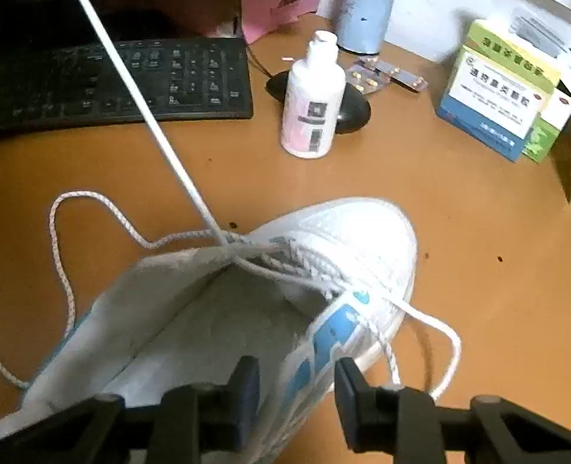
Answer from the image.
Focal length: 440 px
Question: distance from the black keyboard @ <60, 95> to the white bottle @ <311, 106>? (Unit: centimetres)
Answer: It comes to 25 centimetres.

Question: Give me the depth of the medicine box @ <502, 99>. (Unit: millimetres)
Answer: I'd say 393 millimetres.

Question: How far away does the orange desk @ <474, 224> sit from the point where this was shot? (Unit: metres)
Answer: Close to 0.36 metres.

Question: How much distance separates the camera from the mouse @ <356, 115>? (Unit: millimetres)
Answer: About 400 millimetres.

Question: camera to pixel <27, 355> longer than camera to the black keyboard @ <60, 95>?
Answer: No

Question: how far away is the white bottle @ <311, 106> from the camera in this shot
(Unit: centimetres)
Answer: Estimated at 34 centimetres.

